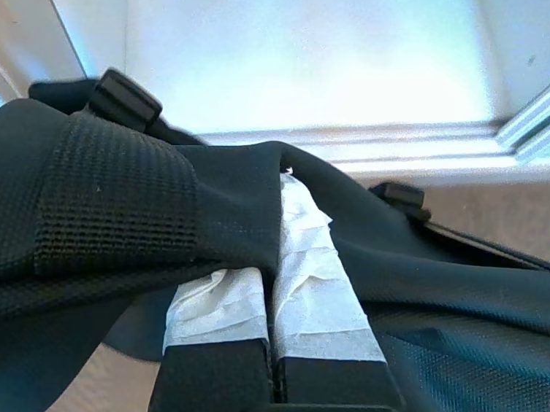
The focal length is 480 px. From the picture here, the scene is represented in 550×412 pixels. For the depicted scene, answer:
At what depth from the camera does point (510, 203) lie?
1021 millimetres

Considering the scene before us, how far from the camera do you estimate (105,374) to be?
31.94 inches

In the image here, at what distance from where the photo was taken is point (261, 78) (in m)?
0.984

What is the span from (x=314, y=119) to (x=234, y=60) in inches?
8.37

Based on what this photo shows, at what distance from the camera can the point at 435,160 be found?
3.163ft

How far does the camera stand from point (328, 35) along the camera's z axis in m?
1.035

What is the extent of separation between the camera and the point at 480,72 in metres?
1.040

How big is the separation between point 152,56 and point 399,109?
0.522m

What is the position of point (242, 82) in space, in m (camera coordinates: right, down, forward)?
(-0.068, -0.257, 0.976)

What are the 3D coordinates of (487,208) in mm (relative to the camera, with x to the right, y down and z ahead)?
(421, 5, 1013)

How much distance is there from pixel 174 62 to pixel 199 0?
0.558 feet

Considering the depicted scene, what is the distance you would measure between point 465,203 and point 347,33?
43.1cm

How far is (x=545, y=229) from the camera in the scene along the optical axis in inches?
39.81

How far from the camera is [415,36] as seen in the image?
1.054 metres

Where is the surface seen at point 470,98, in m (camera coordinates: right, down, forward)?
(0.390, -0.218, 1.016)

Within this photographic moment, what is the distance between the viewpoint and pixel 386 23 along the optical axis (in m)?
1.058

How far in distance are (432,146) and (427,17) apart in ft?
1.027

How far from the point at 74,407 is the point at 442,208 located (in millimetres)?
789
